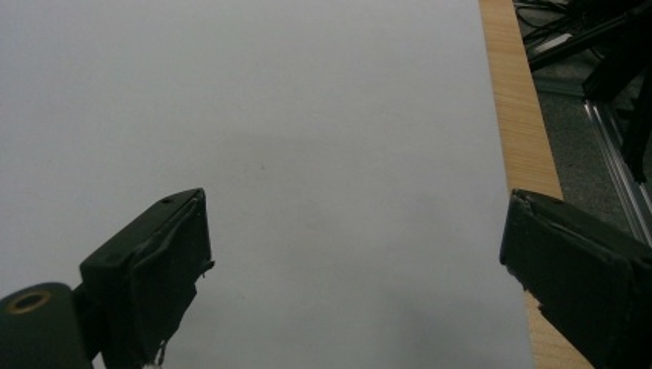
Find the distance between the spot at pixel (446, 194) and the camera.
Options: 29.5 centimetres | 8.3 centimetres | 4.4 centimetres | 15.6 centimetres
15.6 centimetres
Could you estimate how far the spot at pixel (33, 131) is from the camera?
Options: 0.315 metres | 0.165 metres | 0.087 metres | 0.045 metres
0.165 metres
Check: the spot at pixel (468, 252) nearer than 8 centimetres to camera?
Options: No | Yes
No
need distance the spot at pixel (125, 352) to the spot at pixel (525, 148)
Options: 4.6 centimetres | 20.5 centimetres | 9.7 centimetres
20.5 centimetres
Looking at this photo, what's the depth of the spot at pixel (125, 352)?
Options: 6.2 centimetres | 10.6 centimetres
6.2 centimetres
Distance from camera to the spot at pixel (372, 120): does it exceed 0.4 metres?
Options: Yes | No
No
